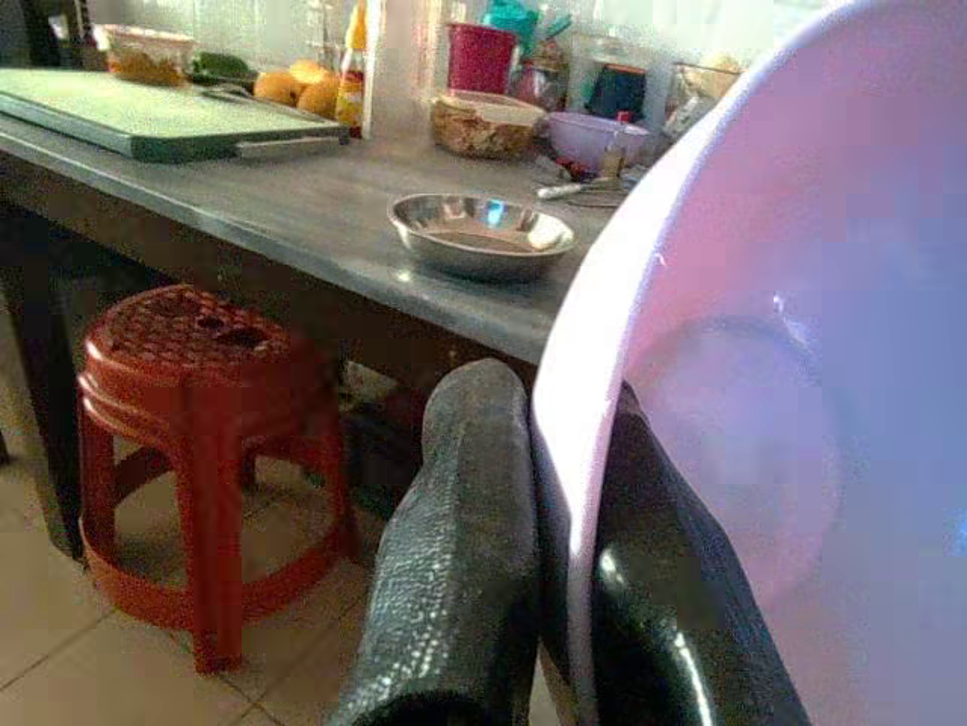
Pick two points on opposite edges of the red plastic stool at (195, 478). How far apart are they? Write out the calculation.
True size ≈ 34.1 cm
Opposite edges: (83, 496), (341, 455)
Size in pixels = √((341 − 83)² + (496 − 455)²) = 261 px
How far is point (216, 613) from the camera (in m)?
0.77
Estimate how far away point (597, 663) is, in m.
0.06
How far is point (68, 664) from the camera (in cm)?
82.4
